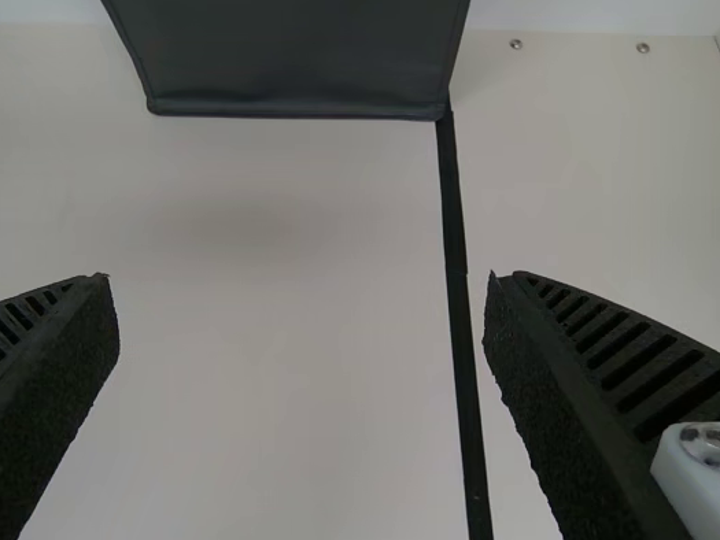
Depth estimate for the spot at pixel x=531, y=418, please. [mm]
93mm.

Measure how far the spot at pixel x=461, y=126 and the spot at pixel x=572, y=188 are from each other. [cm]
12.1cm.

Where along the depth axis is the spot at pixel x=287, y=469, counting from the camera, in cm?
40.3cm.

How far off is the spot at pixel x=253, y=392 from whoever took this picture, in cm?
42.4cm.

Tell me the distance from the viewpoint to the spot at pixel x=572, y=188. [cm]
51.2cm.

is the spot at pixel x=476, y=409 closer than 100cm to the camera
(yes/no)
Yes.

